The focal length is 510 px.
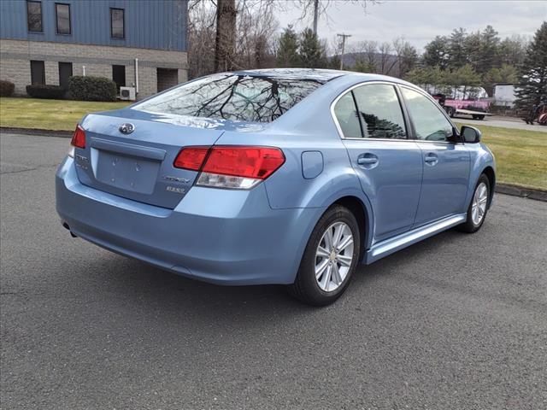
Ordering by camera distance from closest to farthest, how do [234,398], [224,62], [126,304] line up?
1. [234,398]
2. [126,304]
3. [224,62]

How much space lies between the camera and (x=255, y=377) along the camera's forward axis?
2.72 meters

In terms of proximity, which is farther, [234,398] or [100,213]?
[100,213]

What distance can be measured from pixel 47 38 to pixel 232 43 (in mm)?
21884

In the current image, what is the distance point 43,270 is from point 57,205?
70cm

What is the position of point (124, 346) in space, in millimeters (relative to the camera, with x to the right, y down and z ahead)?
(-875, 830, 2979)

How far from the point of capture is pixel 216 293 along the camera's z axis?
12.4 feet

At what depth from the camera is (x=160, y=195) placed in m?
3.03

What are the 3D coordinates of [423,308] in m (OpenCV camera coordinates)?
(1.08, 0.75, 3.66)

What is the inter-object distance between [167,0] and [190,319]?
33614 millimetres

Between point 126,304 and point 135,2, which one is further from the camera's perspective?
point 135,2

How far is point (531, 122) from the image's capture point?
1447 inches

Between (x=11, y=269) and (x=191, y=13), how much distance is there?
13217mm

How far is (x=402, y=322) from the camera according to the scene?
343 centimetres

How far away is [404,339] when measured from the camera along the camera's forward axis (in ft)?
10.5

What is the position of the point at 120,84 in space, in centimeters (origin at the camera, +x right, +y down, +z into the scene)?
(-1026, -813, 3412)

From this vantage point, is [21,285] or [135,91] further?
[135,91]

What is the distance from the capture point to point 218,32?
1441cm

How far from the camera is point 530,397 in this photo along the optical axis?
2633mm

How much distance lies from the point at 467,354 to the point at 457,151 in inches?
96.8

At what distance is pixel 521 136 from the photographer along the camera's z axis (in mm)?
20500

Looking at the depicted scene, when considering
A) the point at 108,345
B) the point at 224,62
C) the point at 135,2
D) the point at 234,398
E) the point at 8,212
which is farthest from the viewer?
the point at 135,2

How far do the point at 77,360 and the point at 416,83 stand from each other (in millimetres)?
64599
